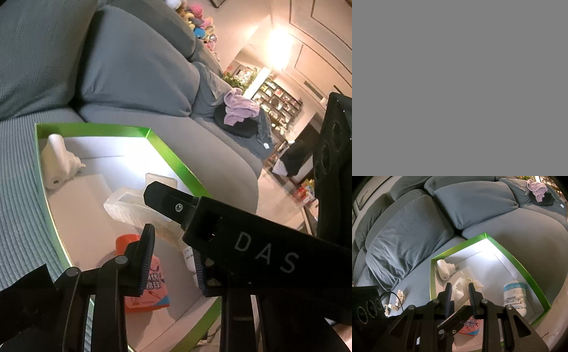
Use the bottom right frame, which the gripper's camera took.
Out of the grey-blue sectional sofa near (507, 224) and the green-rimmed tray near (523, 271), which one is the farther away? The grey-blue sectional sofa.
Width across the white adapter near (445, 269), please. 0.054 m.
